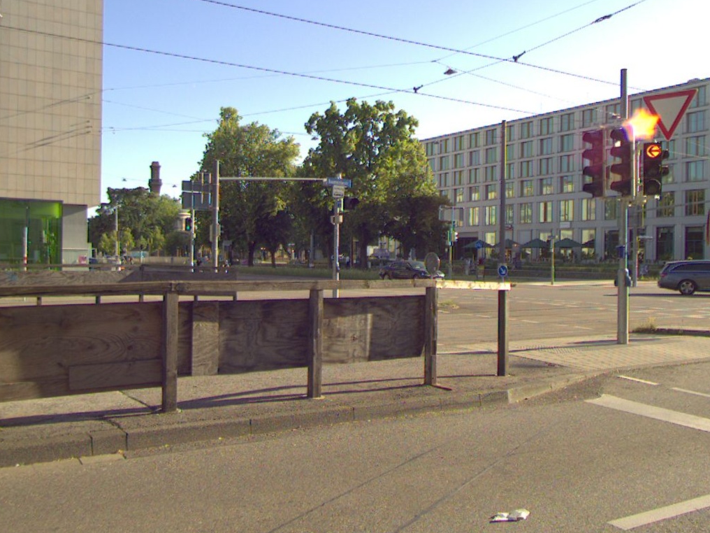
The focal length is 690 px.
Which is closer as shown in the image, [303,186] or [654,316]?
[654,316]

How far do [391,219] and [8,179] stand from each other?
33.7 meters

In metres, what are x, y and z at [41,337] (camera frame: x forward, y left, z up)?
(5.16, 2.41, -0.52)

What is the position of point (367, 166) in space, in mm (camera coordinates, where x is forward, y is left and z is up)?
(66408, -1064, 9291)

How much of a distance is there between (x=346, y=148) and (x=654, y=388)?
59.4 meters

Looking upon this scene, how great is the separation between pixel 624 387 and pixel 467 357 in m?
2.03

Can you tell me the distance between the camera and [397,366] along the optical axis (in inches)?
323

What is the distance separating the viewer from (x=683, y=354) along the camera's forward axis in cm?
1015

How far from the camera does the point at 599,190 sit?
11.6 metres

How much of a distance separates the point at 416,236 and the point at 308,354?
179 feet

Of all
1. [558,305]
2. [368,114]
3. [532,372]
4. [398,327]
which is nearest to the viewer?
[398,327]

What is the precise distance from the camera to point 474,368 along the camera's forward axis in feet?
26.9

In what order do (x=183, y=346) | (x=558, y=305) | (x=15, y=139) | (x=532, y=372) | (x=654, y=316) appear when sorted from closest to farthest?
(x=183, y=346) < (x=532, y=372) < (x=654, y=316) < (x=558, y=305) < (x=15, y=139)

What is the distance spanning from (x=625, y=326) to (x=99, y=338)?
11498mm

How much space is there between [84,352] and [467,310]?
13.5 m

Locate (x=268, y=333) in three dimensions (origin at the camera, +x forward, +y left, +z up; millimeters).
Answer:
(6252, 796, -584)

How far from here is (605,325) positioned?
47.7ft

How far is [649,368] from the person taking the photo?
30.0ft

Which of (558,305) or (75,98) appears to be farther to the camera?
(75,98)

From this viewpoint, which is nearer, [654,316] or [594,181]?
[594,181]

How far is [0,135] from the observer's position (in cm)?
3524

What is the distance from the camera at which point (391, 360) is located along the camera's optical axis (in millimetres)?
8700

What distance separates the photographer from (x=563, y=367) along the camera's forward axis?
28.3ft
